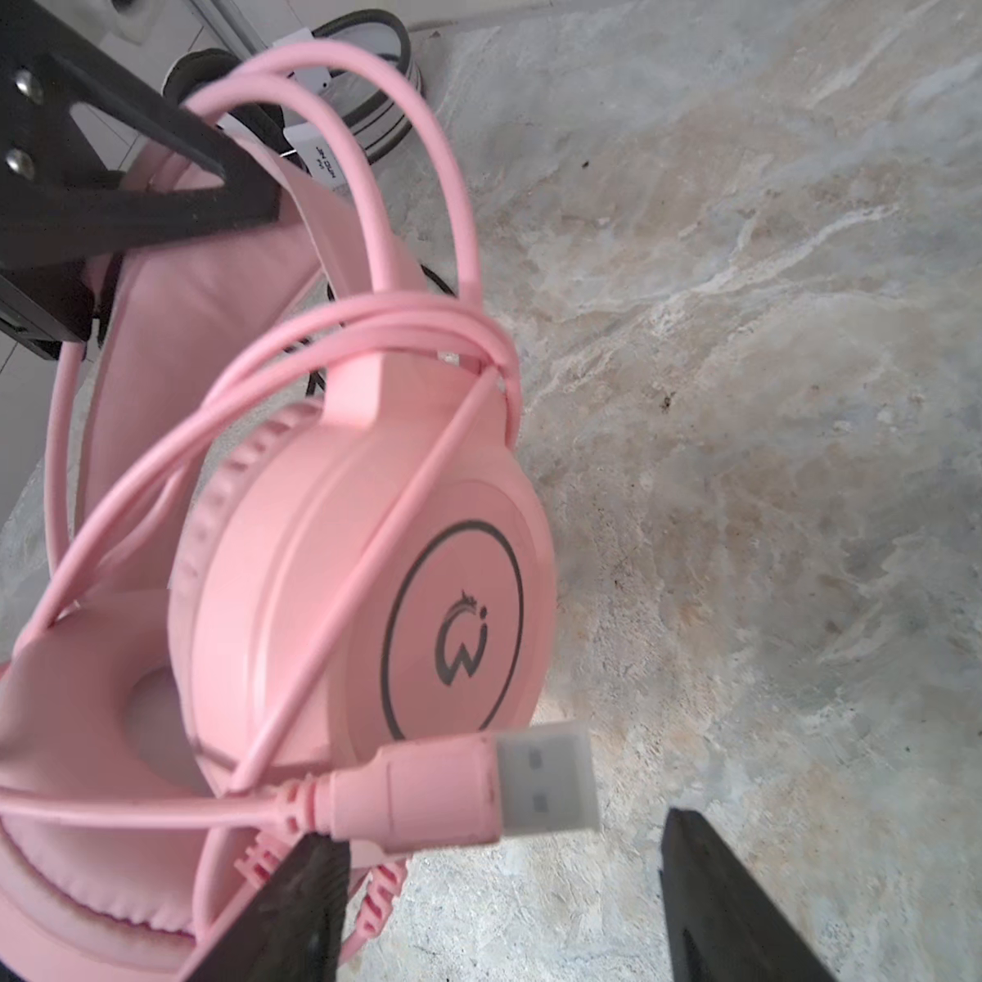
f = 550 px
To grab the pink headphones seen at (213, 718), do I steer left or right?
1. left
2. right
1
